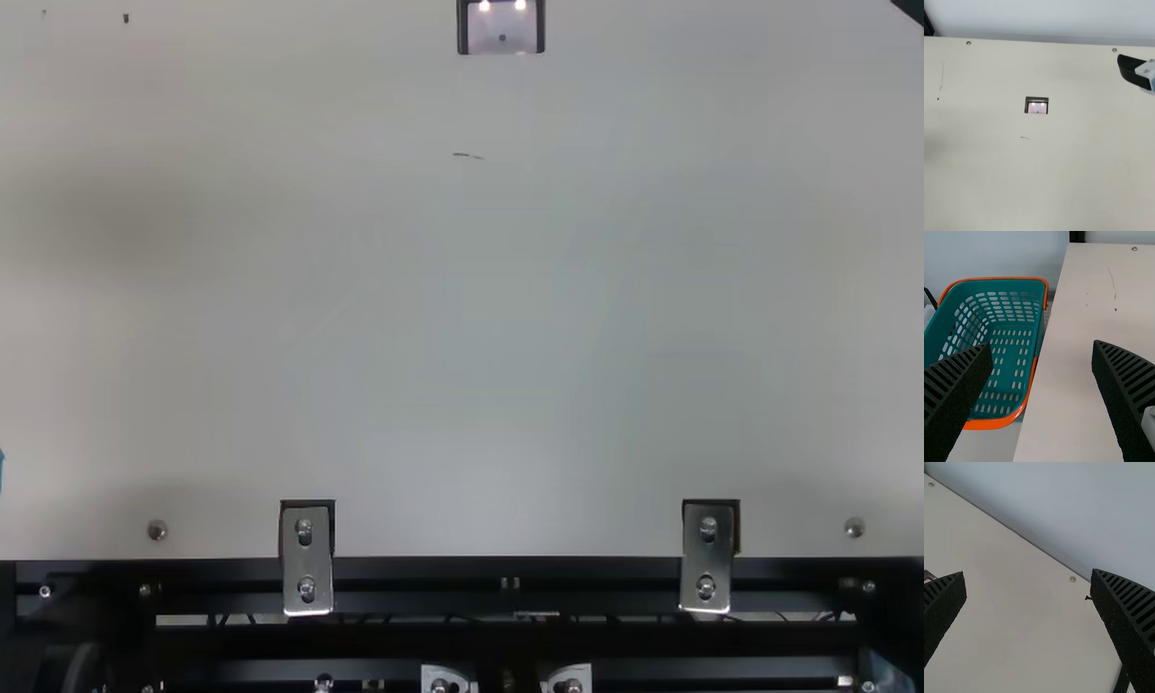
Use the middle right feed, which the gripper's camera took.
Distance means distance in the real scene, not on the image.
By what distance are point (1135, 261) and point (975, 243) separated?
1.644 ft

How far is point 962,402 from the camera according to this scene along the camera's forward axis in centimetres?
9.9

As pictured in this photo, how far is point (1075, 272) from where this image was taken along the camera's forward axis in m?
0.43

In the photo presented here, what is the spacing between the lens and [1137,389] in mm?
83

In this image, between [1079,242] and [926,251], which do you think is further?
[926,251]

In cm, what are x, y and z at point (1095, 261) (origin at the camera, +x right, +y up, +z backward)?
(13.6, 20.9, -44.4)

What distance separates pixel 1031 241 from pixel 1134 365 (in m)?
0.59

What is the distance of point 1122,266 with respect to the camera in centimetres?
42.2

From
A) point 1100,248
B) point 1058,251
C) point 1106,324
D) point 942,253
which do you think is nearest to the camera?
point 1106,324

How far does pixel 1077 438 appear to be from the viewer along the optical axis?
26.2 cm

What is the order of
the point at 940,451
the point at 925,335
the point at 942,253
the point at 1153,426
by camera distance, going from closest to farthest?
1. the point at 1153,426
2. the point at 940,451
3. the point at 925,335
4. the point at 942,253

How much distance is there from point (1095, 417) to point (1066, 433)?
0.156ft

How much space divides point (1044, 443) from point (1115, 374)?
21.5cm

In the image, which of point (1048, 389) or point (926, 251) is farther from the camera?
point (926, 251)

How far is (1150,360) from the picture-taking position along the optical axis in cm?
30.3

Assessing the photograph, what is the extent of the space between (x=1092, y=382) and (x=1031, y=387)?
0.10 metres

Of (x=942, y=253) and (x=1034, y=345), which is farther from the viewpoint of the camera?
(x=942, y=253)

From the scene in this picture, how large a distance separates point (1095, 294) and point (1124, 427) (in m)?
0.35

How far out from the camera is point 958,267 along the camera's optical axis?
73.8cm

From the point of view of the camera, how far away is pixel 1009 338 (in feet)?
2.12

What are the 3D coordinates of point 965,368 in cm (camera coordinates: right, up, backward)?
(-3.9, -1.2, -10.4)

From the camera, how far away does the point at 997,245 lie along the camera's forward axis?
2.014 ft

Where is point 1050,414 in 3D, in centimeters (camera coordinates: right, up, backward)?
(1.8, -10.2, -28.5)
